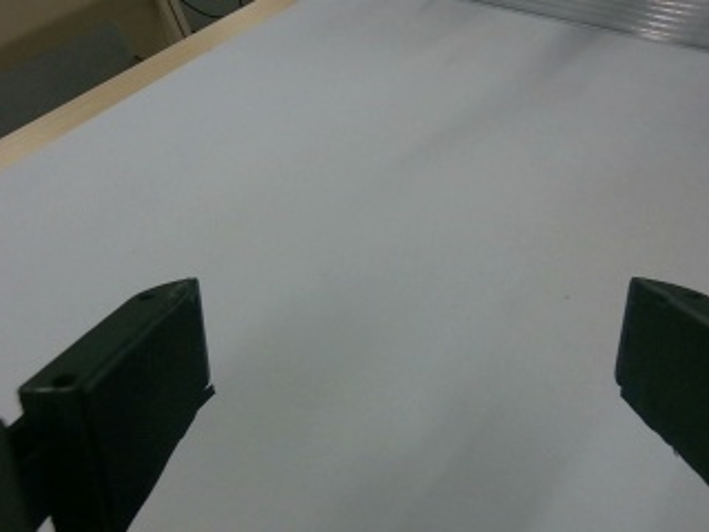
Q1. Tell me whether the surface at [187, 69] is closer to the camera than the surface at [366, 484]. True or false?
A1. false

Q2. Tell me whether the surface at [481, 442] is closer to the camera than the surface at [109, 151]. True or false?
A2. true

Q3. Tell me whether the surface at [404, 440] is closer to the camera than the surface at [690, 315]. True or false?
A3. false

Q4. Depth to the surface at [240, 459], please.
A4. It's about 18.6 centimetres away.

